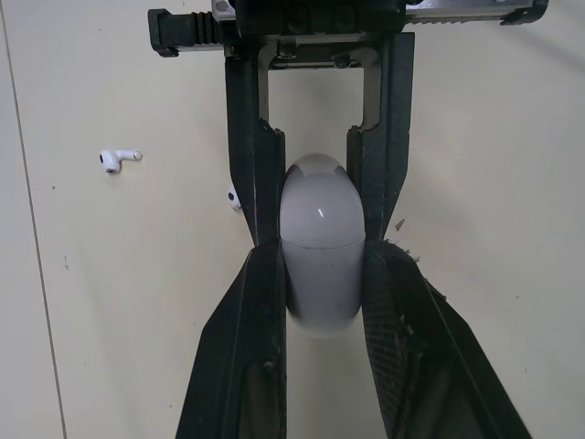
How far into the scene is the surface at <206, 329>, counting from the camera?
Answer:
66mm
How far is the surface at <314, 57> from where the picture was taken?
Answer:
113mm
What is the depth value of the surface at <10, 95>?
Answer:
368mm
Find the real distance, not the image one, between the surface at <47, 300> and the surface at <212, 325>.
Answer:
249mm
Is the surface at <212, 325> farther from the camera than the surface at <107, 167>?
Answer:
no
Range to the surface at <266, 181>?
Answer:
101mm
